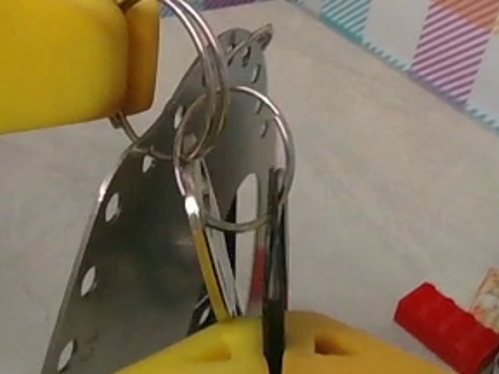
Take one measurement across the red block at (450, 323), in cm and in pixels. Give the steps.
True size ≈ 3.5 cm
Opposite edges: (430, 351), (462, 308)
Size in the image = sqrt((462 - 430)^2 + (351 - 308)^2) = 54 px
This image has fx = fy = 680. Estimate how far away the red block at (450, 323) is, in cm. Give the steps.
Depth = focal length * true size / size in the image = 680 * 3.5 / 54 = 44.1 cm
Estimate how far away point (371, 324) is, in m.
0.461
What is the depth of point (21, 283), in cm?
45.2
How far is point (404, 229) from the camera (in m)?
0.550
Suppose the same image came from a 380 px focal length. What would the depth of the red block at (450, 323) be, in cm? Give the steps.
Depth = focal length * true size / size in the image = 380 * 3.5 / 54 = 24.6 cm
